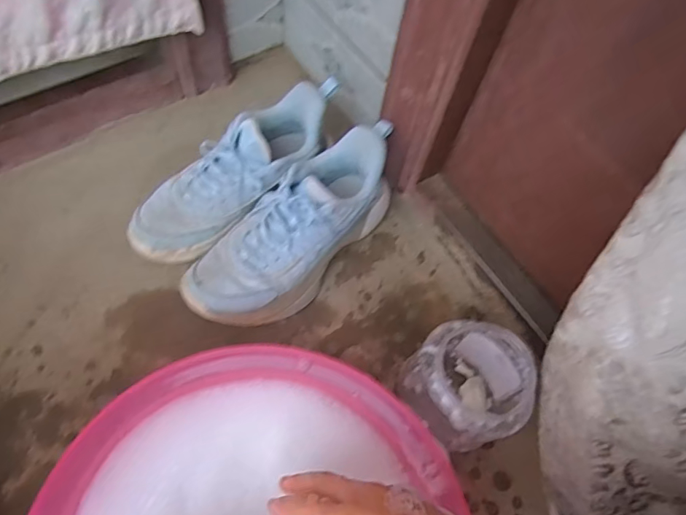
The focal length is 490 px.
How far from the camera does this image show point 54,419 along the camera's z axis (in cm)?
50.3

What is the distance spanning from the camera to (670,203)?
255 mm

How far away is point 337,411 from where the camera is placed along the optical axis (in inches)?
17.63

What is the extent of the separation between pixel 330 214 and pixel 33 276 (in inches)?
14.55

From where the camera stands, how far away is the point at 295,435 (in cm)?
44.8

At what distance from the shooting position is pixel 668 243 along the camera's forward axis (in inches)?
10.39

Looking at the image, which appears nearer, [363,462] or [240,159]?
[363,462]

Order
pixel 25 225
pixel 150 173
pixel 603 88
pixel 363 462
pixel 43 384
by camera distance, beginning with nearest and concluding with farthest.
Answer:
pixel 603 88
pixel 363 462
pixel 43 384
pixel 25 225
pixel 150 173

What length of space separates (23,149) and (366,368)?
20.16 inches

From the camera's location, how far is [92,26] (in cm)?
54.0

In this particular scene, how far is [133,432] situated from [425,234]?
1.314 feet

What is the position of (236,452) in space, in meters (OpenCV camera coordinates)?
(-0.096, 0.175, 0.438)

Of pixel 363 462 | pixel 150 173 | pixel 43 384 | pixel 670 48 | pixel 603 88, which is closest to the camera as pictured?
pixel 670 48

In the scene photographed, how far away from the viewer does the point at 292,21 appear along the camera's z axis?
2.236 feet

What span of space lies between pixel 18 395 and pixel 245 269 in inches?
10.71

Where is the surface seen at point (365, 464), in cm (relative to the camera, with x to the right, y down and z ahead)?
(1.9, 18.2, 43.5)

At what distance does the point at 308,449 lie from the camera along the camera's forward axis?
1.456 ft

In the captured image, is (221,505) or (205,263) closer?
(221,505)

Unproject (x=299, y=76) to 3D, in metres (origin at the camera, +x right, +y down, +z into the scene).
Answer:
(-0.064, -0.265, 0.720)

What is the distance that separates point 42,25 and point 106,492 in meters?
0.486

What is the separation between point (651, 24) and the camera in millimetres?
343

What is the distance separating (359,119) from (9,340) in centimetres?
49.4

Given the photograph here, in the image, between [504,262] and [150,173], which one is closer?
[504,262]
